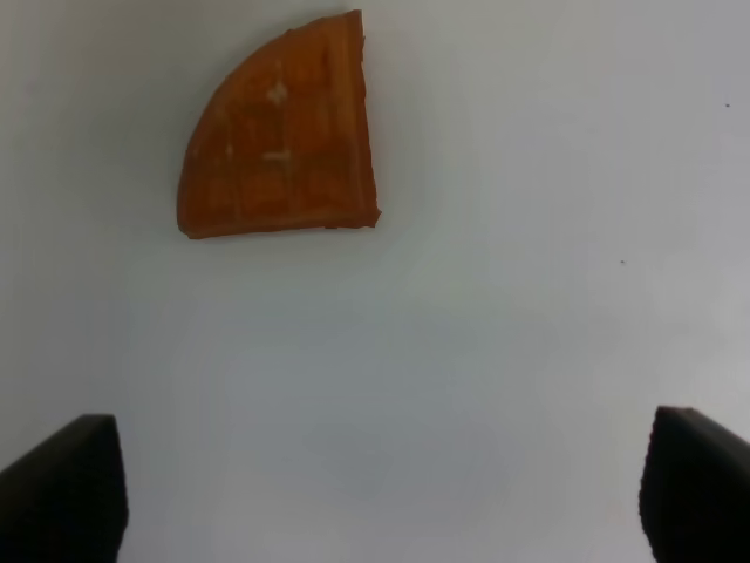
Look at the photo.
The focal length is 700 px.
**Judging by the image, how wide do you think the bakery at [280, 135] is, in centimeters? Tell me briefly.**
The true width of the bakery at [280, 135] is 7.1 centimeters.

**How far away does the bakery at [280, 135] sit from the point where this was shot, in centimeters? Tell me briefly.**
The distance between the lens and the bakery at [280, 135] is 28.4 centimeters.

